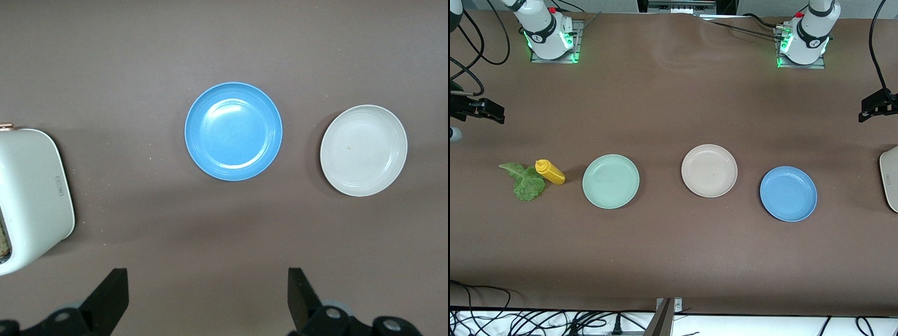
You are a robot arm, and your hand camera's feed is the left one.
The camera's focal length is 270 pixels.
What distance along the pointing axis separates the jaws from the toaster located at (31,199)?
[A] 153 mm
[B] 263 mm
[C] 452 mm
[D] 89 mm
[B] 263 mm
